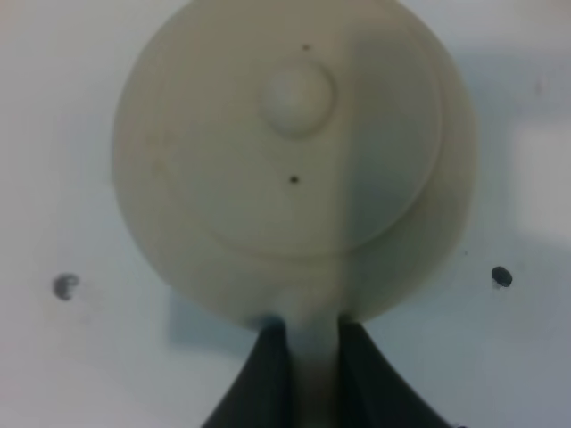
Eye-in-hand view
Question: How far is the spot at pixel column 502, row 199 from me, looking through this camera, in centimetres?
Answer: Looking through the camera, the spot at pixel column 502, row 199 is about 22.6 centimeters away.

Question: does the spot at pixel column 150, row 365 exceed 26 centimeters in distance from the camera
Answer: No

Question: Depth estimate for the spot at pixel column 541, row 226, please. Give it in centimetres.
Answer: The spot at pixel column 541, row 226 appears at a camera distance of 22.5 centimeters.

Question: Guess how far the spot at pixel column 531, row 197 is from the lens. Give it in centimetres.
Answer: The camera is separated from the spot at pixel column 531, row 197 by 22.8 centimeters.

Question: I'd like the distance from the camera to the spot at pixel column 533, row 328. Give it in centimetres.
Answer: The z-distance from the camera to the spot at pixel column 533, row 328 is 21.5 centimeters.

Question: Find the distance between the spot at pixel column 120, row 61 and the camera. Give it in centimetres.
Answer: Along the camera's viewing axis, the spot at pixel column 120, row 61 is 22.5 centimeters out.

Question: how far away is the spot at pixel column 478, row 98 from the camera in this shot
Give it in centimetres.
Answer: The estimated depth of the spot at pixel column 478, row 98 from the camera is 23.6 centimeters.

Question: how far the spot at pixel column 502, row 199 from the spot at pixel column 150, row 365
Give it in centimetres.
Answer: The spot at pixel column 502, row 199 and the spot at pixel column 150, row 365 sit about 15.4 centimeters from each other.

